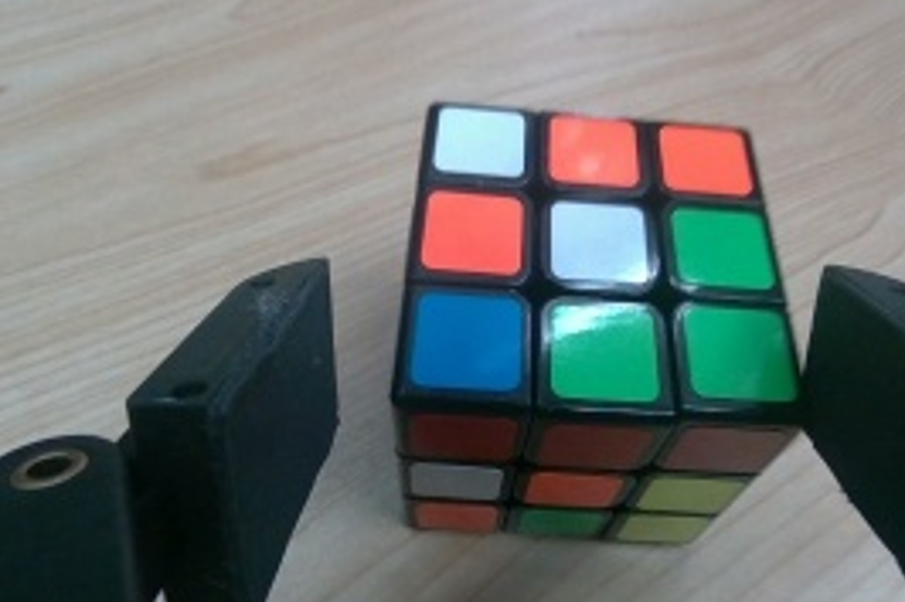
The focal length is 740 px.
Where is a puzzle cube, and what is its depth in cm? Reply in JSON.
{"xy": [576, 318], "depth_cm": 10.2}
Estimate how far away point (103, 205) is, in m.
0.176
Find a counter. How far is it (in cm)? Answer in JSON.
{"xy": [39, 86], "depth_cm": 19.6}
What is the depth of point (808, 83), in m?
0.223
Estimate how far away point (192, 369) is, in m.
0.071
